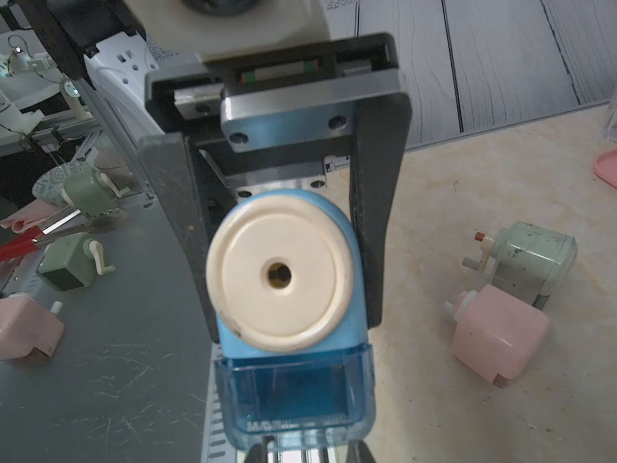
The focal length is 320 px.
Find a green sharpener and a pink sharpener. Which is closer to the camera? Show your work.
Green sharpener: pixel (70, 266), depth ~ 49.6 cm
Pink sharpener: pixel (503, 328), depth ~ 29.0 cm
Compare the depths: 29.0 < 49.6
Answer: pink sharpener
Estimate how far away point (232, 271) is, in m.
0.11
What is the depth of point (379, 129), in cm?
10.8
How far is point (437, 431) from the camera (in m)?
0.32
